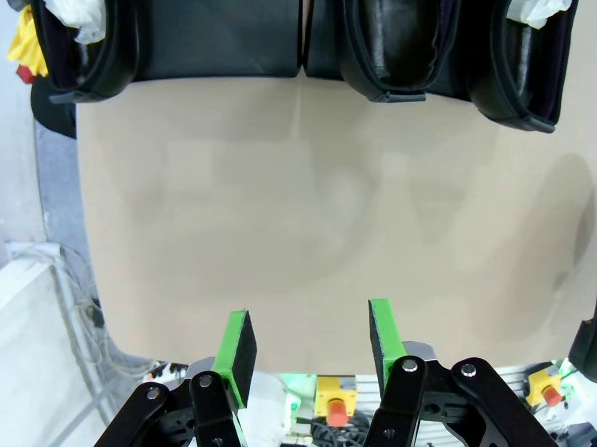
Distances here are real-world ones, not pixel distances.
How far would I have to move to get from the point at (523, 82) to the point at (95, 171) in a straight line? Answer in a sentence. They're about 43.9 centimeters apart.
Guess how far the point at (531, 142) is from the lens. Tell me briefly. 35.9 centimeters or so.
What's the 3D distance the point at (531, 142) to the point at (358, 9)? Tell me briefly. Close to 29.1 centimeters.
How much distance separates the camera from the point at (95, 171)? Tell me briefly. 37.9 centimeters or so.
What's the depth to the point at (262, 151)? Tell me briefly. 37.1 centimeters, roughly.
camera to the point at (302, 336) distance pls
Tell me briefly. 45.6 centimeters.
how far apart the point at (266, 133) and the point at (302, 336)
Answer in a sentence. My estimate is 25.8 centimeters.
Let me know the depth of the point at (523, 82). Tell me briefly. Estimated at 22.3 centimeters.
